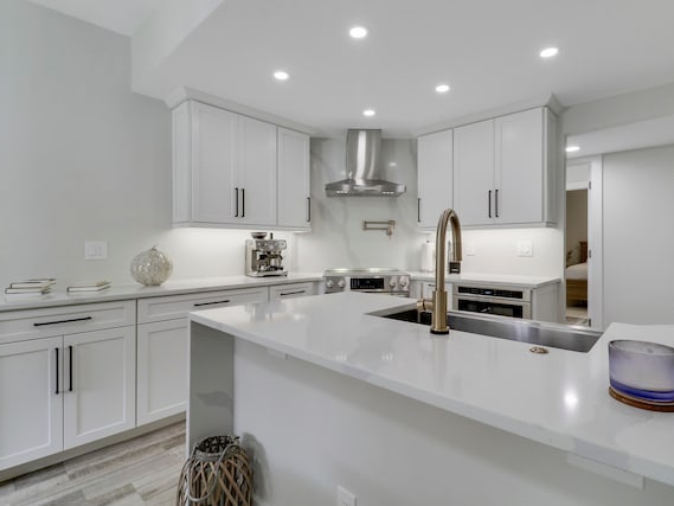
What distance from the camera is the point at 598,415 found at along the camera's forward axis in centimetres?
58

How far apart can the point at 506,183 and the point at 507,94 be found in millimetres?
723

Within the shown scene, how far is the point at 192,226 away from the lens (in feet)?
9.66

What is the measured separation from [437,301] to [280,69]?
6.91 feet

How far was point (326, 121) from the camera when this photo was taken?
139 inches

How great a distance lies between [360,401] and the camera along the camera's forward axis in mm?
1200

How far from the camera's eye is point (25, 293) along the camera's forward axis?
2.13m

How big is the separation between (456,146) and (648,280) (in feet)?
9.59

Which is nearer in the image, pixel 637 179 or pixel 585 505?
pixel 585 505

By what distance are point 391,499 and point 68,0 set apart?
3.44 meters

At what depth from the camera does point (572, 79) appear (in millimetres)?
2566

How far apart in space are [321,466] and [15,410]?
180 cm

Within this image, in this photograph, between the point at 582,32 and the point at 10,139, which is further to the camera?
the point at 10,139

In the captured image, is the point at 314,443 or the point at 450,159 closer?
the point at 314,443

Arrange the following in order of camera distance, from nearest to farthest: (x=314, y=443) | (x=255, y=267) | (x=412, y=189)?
(x=314, y=443), (x=255, y=267), (x=412, y=189)

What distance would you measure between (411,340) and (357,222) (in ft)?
10.0

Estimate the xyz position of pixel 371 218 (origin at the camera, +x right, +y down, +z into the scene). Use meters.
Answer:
(0.40, -0.39, 4.07)

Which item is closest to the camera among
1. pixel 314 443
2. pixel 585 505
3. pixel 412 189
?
pixel 585 505

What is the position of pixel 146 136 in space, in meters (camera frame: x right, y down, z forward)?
(-1.55, -0.94, 2.98)

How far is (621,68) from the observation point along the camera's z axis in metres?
2.39

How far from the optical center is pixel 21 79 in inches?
96.2

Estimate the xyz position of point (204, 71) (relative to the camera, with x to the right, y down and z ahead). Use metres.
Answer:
(-0.93, -1.27, 2.55)

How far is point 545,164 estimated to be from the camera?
2.88 metres
